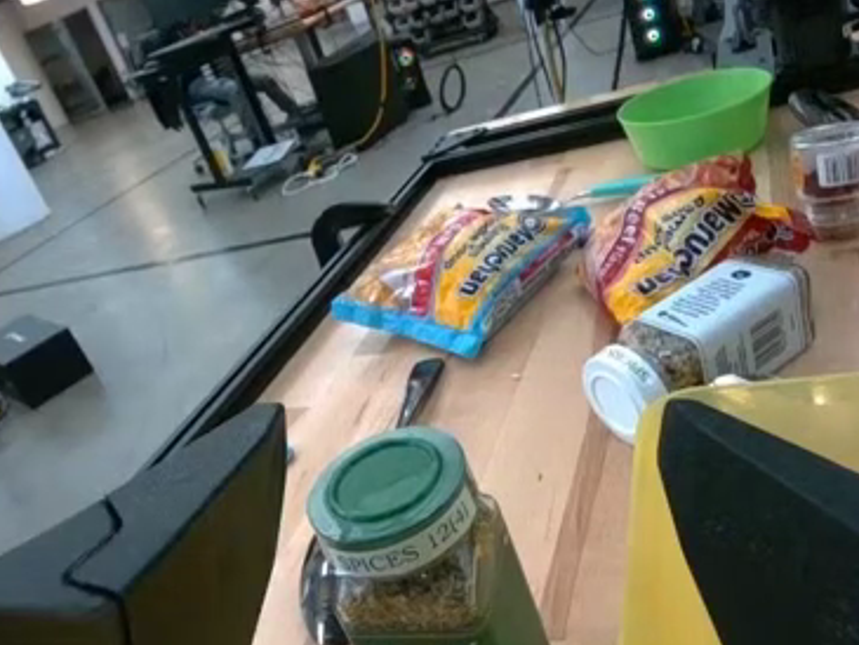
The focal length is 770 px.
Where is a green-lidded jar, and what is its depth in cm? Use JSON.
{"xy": [436, 610], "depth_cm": 20.2}
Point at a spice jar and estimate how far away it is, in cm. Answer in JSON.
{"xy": [730, 328], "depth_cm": 32.6}
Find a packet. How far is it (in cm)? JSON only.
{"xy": [693, 222], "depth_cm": 38.8}
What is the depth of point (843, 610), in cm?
6.8
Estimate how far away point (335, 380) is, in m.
0.490
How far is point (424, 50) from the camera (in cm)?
541.6
